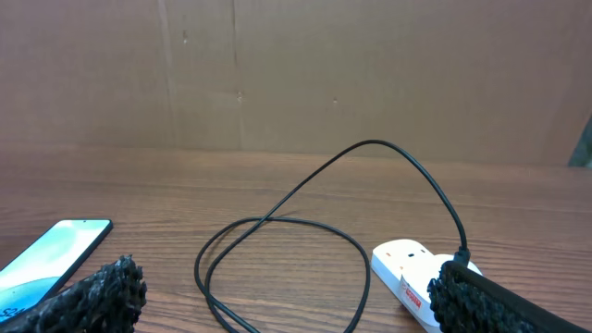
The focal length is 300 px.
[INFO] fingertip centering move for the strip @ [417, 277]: 113 mm to the right, 136 mm down
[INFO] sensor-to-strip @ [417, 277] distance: 274 mm
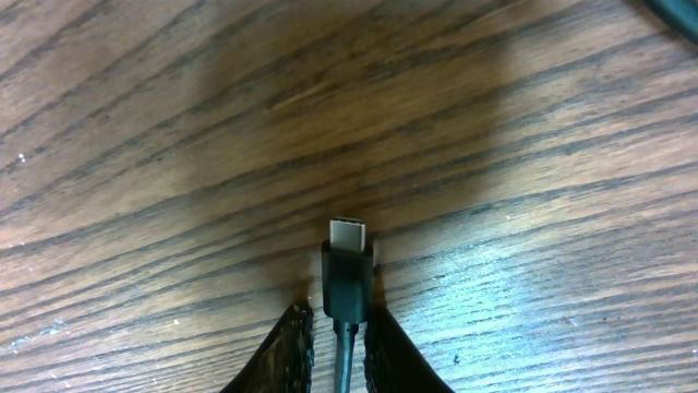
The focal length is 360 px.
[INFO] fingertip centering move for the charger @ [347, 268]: 1 mm to the right, 21 mm up
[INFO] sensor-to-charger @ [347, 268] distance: 83 mm
